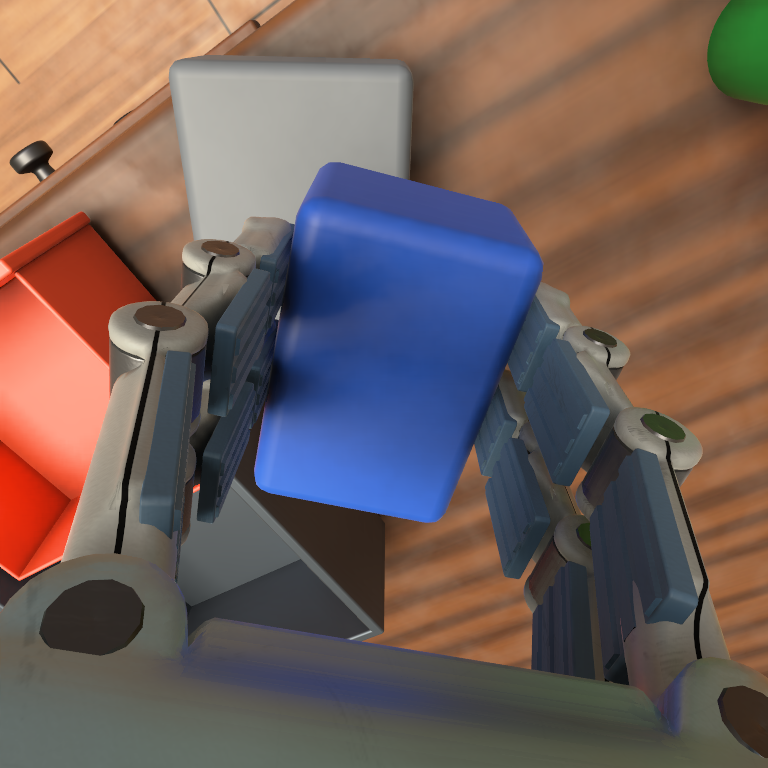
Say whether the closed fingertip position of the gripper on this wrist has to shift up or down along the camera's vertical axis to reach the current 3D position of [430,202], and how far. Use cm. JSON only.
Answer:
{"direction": "up", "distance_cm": 4.1}

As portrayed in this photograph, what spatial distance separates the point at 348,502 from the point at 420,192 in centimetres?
9.0

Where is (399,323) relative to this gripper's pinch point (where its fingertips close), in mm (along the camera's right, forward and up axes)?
(2, -8, 9)

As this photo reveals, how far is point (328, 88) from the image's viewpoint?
279mm

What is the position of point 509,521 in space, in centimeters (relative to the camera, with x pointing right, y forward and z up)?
(2.8, 12.9, -3.1)

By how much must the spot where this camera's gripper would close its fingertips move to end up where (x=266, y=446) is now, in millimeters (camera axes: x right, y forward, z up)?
(-34, 13, -23)

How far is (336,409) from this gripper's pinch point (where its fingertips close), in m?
0.019

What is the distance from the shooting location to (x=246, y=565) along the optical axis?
53.2 cm

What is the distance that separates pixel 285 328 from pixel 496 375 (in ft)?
0.180

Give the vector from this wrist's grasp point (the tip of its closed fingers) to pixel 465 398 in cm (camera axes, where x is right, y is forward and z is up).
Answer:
(2.0, 0.3, -0.9)

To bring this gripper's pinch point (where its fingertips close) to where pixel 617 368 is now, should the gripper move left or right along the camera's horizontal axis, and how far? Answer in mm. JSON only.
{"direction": "right", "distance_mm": 50}

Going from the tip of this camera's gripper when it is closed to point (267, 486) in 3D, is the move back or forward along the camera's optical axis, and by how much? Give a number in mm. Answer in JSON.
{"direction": "forward", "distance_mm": 20}

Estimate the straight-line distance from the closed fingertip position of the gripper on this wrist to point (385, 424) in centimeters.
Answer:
1.8

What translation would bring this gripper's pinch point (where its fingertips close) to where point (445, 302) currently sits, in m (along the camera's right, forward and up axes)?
(0.013, -0.011, 0.014)

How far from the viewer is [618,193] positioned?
36.2 centimetres

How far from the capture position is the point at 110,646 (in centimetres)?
4.6

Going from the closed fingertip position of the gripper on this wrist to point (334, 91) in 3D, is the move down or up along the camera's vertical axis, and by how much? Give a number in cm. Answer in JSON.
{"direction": "up", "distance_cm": 13.6}

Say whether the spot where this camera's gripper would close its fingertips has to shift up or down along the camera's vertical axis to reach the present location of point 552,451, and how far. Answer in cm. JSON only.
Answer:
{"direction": "down", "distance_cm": 1.9}

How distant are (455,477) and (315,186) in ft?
0.288

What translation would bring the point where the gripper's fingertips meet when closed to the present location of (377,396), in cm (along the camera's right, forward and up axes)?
(-0.3, 0.3, -0.9)
